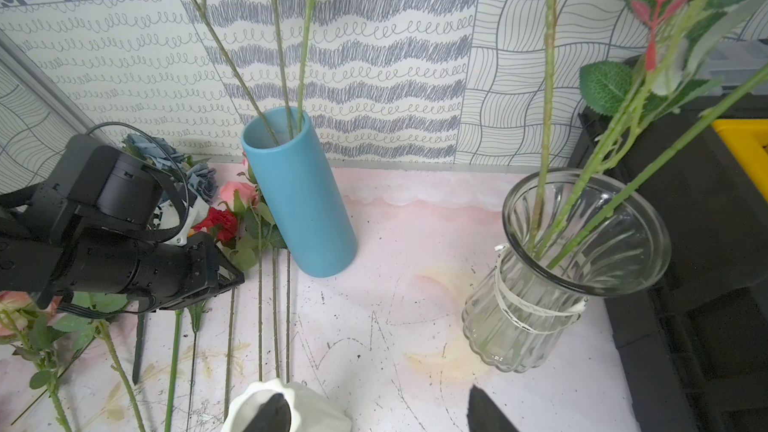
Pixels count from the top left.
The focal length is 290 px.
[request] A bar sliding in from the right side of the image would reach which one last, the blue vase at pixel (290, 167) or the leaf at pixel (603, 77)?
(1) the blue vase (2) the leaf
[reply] (1) the blue vase
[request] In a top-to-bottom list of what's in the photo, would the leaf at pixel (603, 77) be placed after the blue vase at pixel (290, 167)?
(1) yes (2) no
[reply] (2) no
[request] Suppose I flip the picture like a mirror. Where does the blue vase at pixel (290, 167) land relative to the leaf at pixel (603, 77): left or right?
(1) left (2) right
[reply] (2) right
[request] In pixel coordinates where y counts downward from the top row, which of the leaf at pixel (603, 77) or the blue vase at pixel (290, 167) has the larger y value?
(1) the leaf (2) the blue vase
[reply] (2) the blue vase
